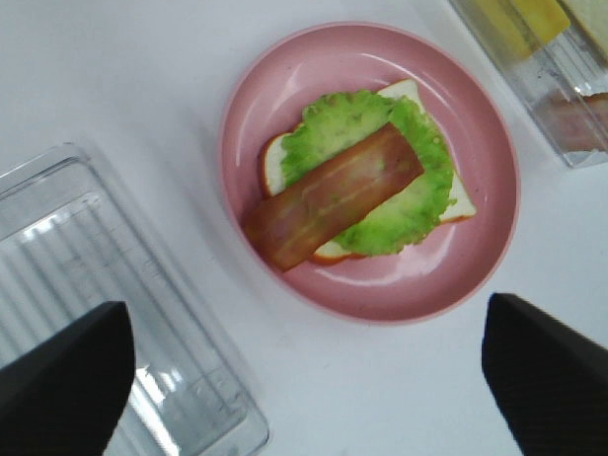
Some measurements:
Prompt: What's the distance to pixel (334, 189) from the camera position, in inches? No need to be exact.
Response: Approx. 12 in

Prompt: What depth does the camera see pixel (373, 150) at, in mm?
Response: Approx. 316 mm

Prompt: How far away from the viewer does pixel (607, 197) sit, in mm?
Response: Approx. 394 mm

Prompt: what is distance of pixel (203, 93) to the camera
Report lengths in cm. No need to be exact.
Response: Approx. 34 cm

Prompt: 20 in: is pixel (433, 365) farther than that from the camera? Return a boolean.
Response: False

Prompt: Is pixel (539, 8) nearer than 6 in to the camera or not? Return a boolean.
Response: False

